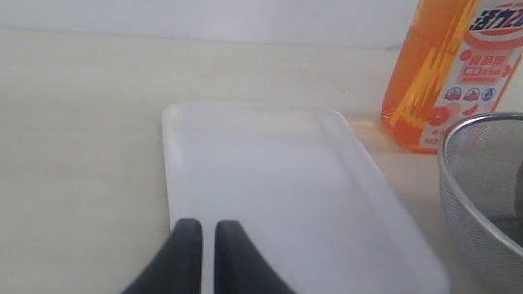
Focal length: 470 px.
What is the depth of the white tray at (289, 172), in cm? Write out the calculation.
Physical size: about 19.7 cm
Edges: (170, 210), (400, 204)
Apparent size = sqrt((400 - 170)^2 + (210 - 204)^2) = 230 px
Distance = focal length * physical size / apparent size = 470 * 19.7 / 230 = 40.3 cm
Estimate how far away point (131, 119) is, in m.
0.489
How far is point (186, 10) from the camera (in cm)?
64.7
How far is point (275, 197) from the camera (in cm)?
40.5
